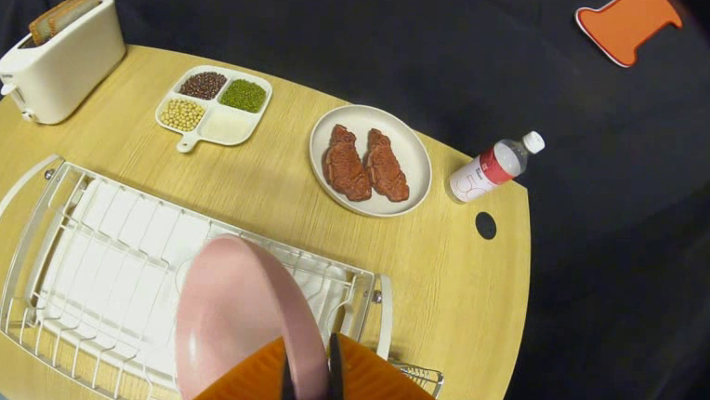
Operator: Would you say the dish rack at pixel (x=81, y=276) sits under 100 mm away from the camera?
Robot: no
Operator: Am I right that point (x=524, y=138) is closer to the camera than the steak plate at pixel (x=371, y=160), or not?
Robot: yes
Operator: What's the distance to the divided tray at pixel (x=216, y=111) from the camera position? In millimeters, please. Answer in a sentence.
Robot: The distance from the camera to the divided tray at pixel (x=216, y=111) is 381 mm.
Operator: I'm wondering how far the divided tray at pixel (x=216, y=111) is from the dish rack at pixel (x=81, y=276). In millimeters, please. Answer in a sentence.
Robot: The segment joining the dish rack at pixel (x=81, y=276) and the divided tray at pixel (x=216, y=111) has a length of 311 mm.
Operator: Between point (x=319, y=18) and point (x=564, y=193), which is further from where the shot was taken? Answer in a sentence.
Robot: As for point (x=564, y=193) and point (x=319, y=18), the farther away is point (x=564, y=193).
Operator: For this image, determine the depth of point (x=478, y=50). In millimeters, please. Tell me briefly.
Robot: Point (x=478, y=50) appears at a camera distance of 394 mm.
Operator: Which is closer to where the photo was taken from, point (x=216, y=15) or point (x=82, y=155)? Answer in a sentence.
Robot: Of point (x=216, y=15) and point (x=82, y=155), the camera is closer to point (x=82, y=155).
